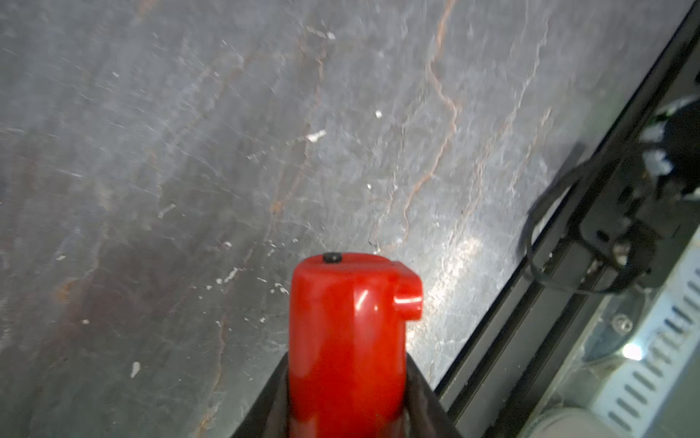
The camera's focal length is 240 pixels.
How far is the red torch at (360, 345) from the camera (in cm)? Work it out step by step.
Actual size ≈ 3.4 cm
Edges: (289, 344), (405, 346)
Apparent size = √((405 − 289)² + (346 − 344)²) = 116 px
Depth = focal length × actual size ÷ apparent size = 240 × 3.4 ÷ 116 = 7.0 cm
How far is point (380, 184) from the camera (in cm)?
20.0
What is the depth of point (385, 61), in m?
0.209
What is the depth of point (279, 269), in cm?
19.4
